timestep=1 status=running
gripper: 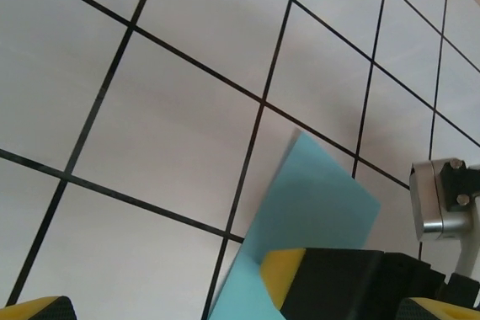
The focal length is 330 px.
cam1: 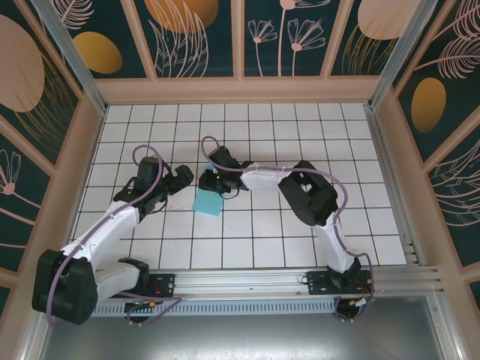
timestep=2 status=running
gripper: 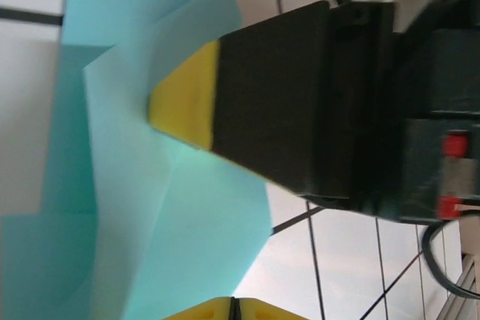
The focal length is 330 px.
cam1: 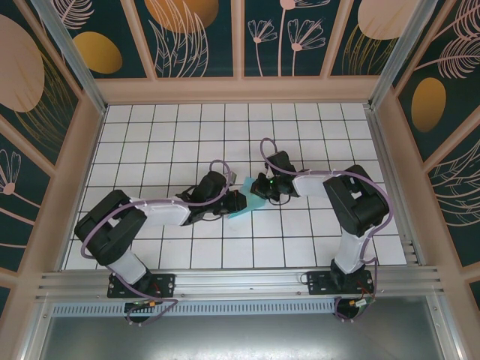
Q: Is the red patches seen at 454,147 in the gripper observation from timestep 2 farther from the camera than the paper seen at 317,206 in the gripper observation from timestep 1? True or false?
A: False.
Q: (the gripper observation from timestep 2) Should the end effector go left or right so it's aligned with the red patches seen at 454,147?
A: right
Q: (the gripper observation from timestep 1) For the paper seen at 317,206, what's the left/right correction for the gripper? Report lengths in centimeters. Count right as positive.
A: +6.3
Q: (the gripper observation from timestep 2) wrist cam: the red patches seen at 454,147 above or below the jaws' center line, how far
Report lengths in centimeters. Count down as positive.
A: -4.8
